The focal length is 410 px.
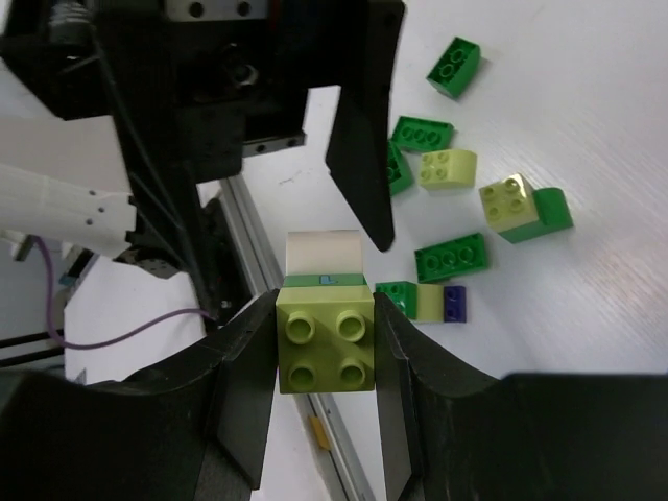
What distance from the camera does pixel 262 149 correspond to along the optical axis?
228mm

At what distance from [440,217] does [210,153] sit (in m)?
0.243

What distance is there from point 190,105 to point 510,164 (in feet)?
0.902

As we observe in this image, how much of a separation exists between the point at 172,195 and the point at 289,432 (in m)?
0.353

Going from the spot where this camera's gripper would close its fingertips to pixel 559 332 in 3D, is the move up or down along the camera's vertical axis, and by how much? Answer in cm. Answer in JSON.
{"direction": "down", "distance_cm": 4.4}

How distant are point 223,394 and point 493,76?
0.396 meters

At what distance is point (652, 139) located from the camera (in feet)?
0.951

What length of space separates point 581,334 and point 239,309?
1.306ft

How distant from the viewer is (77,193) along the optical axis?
1.370ft

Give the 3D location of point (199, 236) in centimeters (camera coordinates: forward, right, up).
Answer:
(17.4, -6.1, 0.5)

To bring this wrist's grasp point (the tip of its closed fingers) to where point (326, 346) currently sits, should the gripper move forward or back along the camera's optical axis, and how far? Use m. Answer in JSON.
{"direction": "back", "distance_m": 0.020}

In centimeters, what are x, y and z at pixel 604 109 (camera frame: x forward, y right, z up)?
(31.4, 20.3, 10.7)

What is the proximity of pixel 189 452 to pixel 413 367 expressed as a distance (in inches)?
1.63

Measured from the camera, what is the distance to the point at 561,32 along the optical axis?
1.149ft

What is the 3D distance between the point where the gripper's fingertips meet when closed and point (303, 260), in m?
0.025

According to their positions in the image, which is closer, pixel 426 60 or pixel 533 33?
pixel 533 33

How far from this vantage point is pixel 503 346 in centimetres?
32.3

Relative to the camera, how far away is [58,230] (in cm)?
41.2

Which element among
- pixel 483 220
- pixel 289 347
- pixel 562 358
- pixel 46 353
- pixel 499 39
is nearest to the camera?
pixel 289 347

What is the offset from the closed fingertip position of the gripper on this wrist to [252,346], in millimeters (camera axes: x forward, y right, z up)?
(-52, -16, -4)

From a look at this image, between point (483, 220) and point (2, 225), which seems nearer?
point (483, 220)

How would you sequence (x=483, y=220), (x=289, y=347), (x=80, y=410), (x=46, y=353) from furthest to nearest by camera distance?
(x=46, y=353), (x=483, y=220), (x=289, y=347), (x=80, y=410)

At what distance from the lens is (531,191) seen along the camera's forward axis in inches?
11.63

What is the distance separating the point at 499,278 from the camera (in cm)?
33.8

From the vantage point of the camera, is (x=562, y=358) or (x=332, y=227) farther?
(x=332, y=227)

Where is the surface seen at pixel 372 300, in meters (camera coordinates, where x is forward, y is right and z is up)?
(0.129, 0.009, -0.017)

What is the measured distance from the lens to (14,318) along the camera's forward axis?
207.3 centimetres
